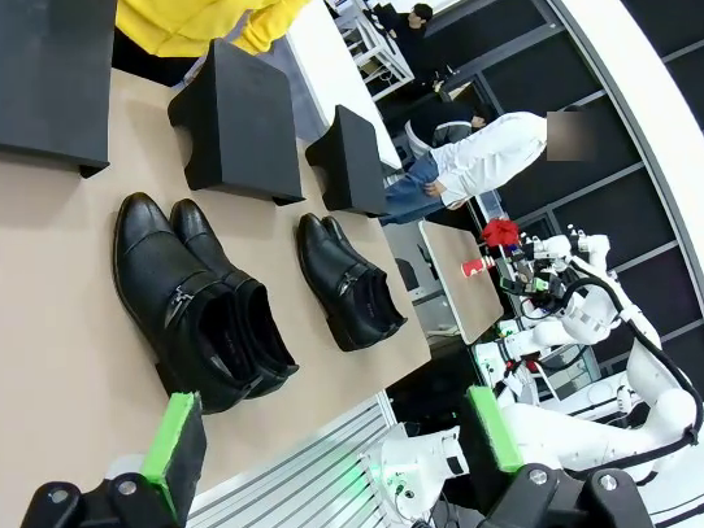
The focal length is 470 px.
<question>Let me check the distance from the point at (182, 161) to the metal ornament seen at (183, 301). Answer in centimeters. Round it. Just the number.</question>
<answer>30</answer>
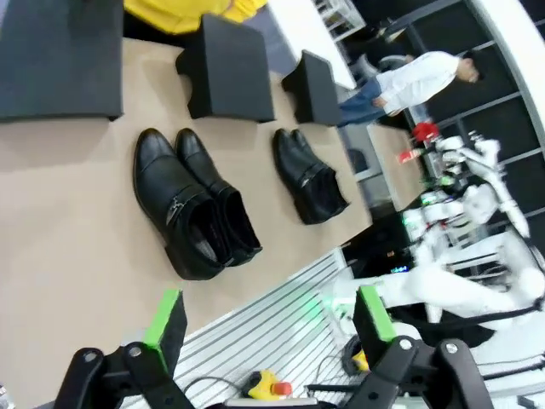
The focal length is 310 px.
<question>Let me check the distance from the point at (491, 43) to the red stop button seen at (274, 390). Answer in centimeters. Round it. Just the number.</question>
<answer>468</answer>
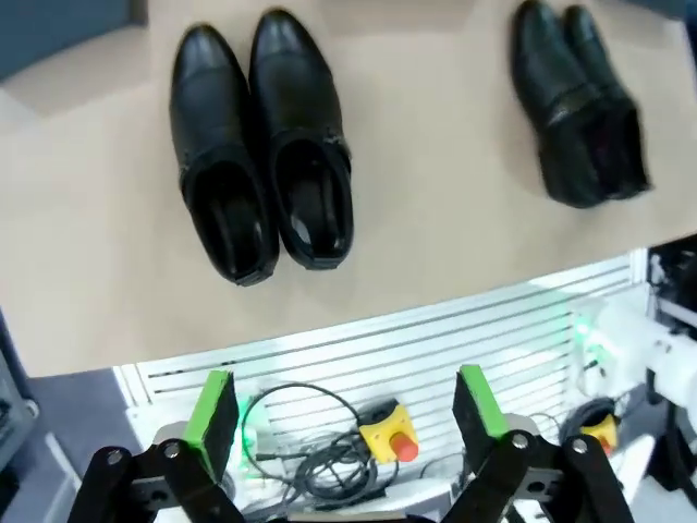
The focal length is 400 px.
<question>Let me check the distance from the shoes seen at (297, 104) to the yellow emergency stop button seen at (394, 437). Answer in centimeters. Round it. Just the number.</question>
<answer>50</answer>
